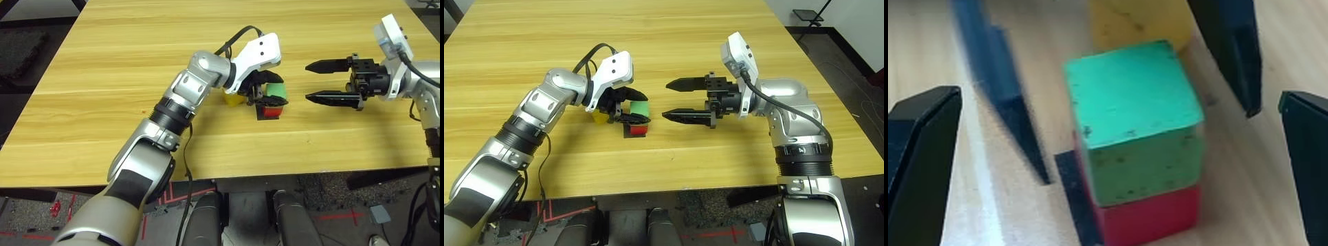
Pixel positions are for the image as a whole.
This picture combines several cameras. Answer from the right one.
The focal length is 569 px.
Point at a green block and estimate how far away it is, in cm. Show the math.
Pixel: (1132, 110)
Edges: (1120, 49), (1156, 193)
Size in pixels = √((1156 - 1120)² + (193 - 49)²) = 148 px
True size ≈ 5.5 cm
Depth = focal length · true size / size in pixels = 569 · 5.5 / 148 = 21.1 cm
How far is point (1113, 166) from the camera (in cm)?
19.2
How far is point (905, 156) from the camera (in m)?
0.095
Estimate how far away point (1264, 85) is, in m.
0.283
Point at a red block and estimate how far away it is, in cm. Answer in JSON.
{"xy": [1148, 215], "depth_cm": 21.9}
